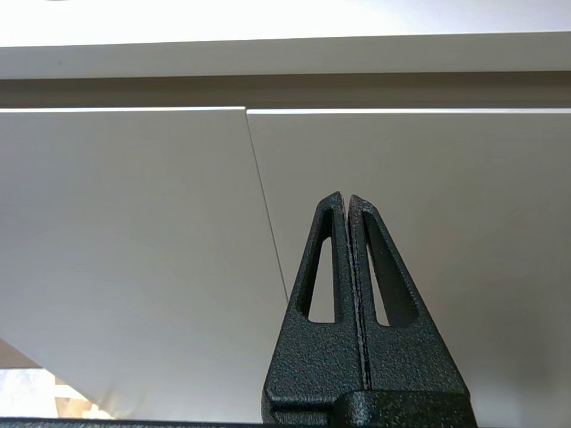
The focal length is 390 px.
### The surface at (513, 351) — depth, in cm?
48.1 cm.

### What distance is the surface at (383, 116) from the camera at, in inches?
11.1 in.

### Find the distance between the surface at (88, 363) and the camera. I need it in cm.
72.5 cm.

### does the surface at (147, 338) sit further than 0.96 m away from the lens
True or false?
False.

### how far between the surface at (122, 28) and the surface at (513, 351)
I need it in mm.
559 mm.

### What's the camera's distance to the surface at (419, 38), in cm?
24.7 cm.

